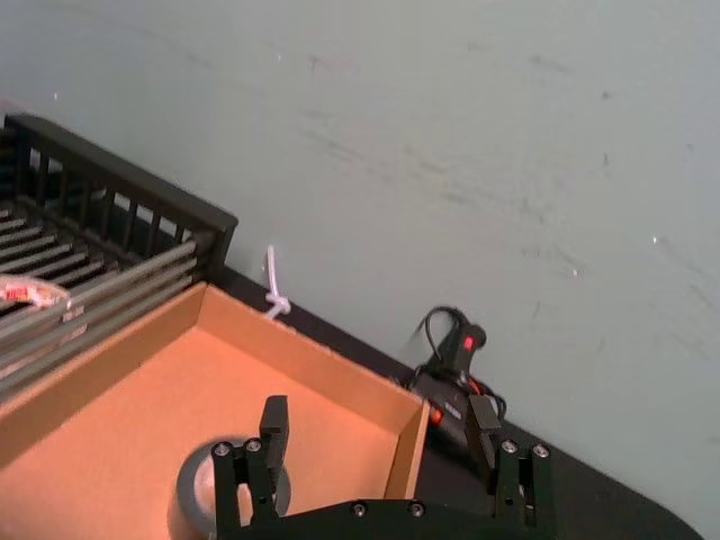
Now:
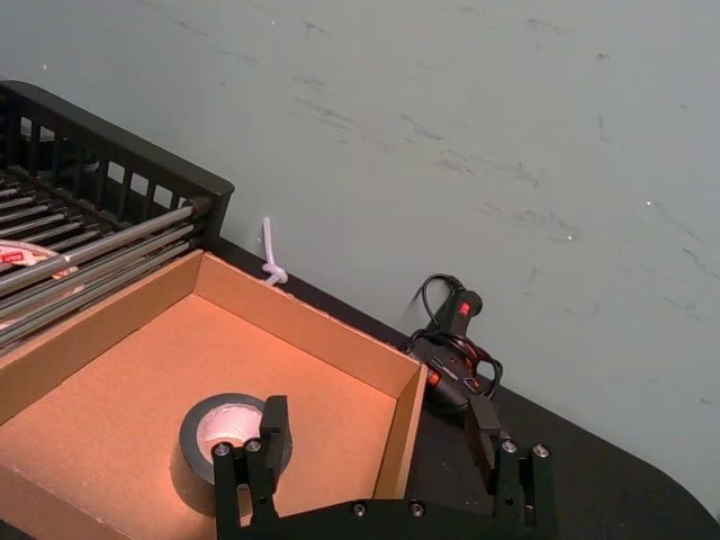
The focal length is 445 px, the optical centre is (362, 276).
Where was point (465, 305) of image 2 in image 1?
[468, 339]
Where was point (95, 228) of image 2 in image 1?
[99, 260]
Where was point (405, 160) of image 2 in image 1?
[409, 193]
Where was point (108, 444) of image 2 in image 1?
[105, 491]
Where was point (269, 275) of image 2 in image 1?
[272, 305]
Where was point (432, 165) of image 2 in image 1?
[436, 199]
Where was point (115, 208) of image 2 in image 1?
[120, 239]
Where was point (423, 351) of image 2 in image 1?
[425, 387]
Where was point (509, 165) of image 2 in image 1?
[513, 200]
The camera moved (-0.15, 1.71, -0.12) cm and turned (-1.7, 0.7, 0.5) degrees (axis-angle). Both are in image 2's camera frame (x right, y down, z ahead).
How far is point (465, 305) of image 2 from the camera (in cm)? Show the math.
Same point in image 1: (468, 339)
Lens distortion: small
Without the rotation = (468, 339) rotated by (1.7, -0.7, -0.5) degrees = (462, 325)
Parallax in y = 325 - 305 = 20 px
Pixels from centre = 325 - 276 = 49 px
Depth = (focal length × move down - pixels from centre × move ahead) / parallax = (445 × 1.71 - 49 × (-0.12)) / 20 = (760.95 - (-5.88)) / 20 = 766.83 / 20 = 38.3 cm
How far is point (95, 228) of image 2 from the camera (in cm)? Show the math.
Same point in image 1: (99, 260)
Lens distortion: small
Without the rotation = (99, 260) rotated by (1.7, -0.7, -0.5) degrees = (91, 249)
Parallax in y = 249 - 228 = 21 px
Pixels from centre = 249 - 276 = -27 px
Depth = (focal length × move down - pixels from centre × move ahead) / parallax = (445 × 1.71 - (-27) × (-0.12)) / 21 = (760.95 - 3.24) / 21 = 757.71 / 21 = 36.1 cm
